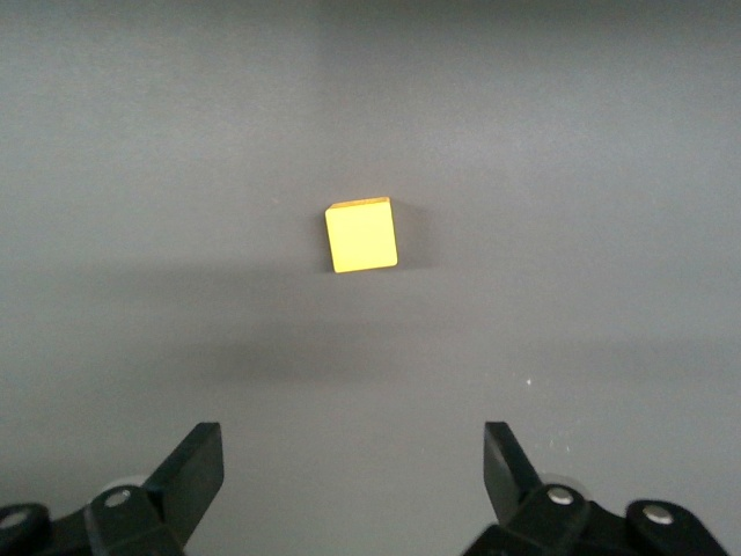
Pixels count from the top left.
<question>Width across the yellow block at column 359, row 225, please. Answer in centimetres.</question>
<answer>5.0cm.</answer>
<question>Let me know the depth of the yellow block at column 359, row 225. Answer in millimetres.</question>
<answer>341mm.</answer>
